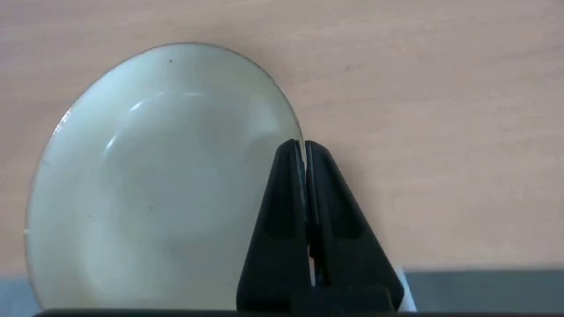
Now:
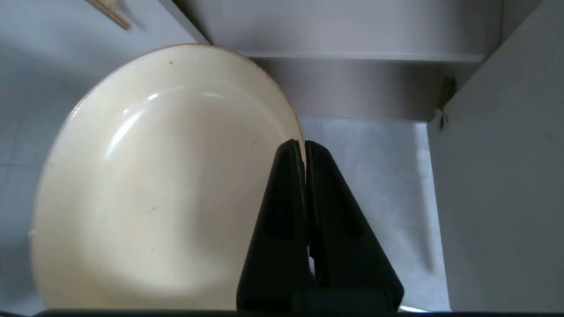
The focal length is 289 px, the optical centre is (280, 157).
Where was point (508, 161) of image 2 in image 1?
out of view
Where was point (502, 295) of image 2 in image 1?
out of view
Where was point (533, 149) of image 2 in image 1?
out of view
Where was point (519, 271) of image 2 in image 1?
out of view
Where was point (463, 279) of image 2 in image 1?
out of view
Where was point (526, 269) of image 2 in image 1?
out of view
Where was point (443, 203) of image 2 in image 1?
out of view
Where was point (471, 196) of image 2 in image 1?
out of view
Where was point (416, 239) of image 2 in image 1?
out of view
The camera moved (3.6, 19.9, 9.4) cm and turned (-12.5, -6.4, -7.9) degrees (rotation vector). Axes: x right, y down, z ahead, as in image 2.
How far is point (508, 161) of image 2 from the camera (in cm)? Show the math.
In image 1: out of view, so can't triangulate
Depth by eye ≈ 34.3 cm
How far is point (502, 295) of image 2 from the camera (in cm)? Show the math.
In image 1: out of view, so can't triangulate
Depth by eye ≈ 37.7 cm
